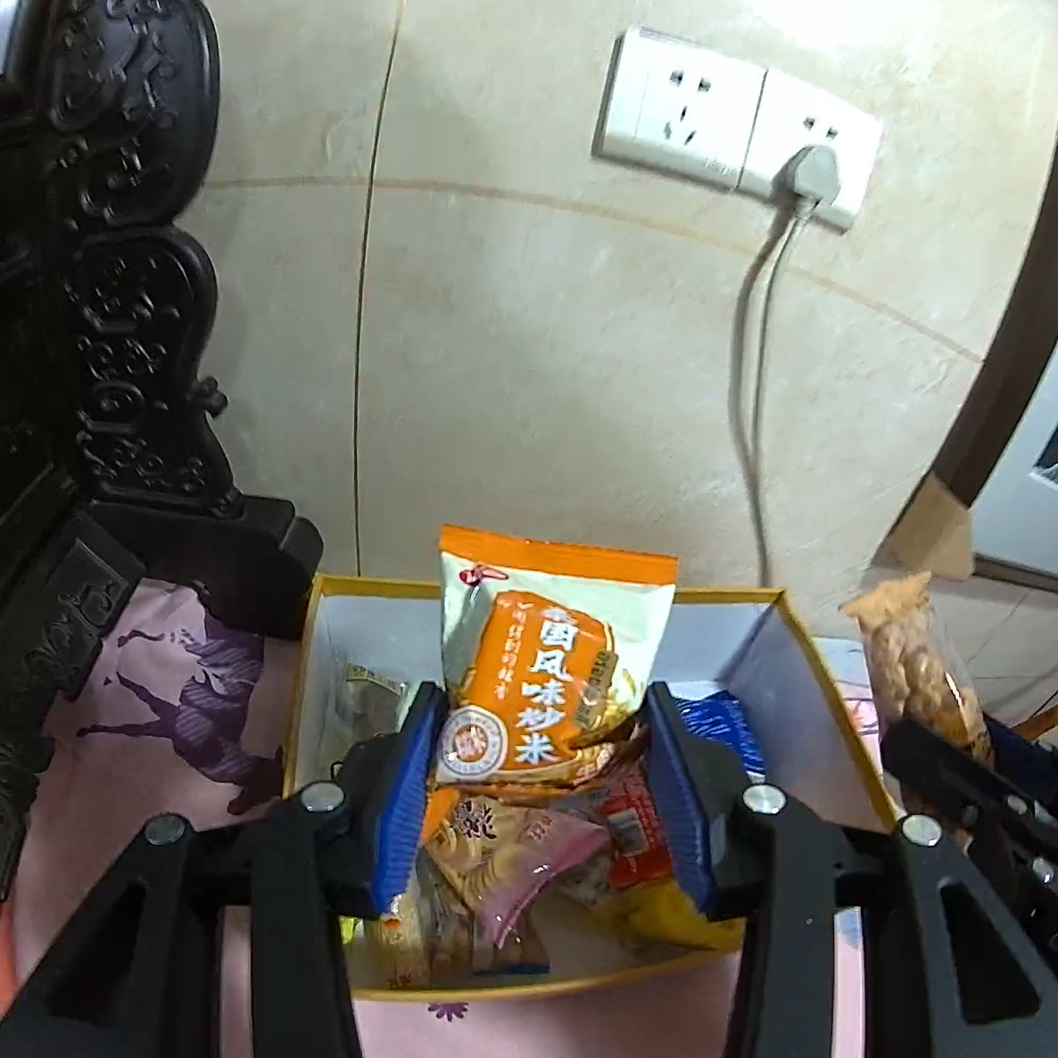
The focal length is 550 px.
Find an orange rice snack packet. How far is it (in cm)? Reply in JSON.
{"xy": [552, 633], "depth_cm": 11.3}
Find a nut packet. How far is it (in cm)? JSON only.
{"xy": [914, 665], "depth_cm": 12.5}
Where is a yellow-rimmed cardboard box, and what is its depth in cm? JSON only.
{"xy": [741, 641], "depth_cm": 40.1}
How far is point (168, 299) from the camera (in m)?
0.225
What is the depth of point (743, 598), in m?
0.364
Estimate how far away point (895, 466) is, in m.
0.391
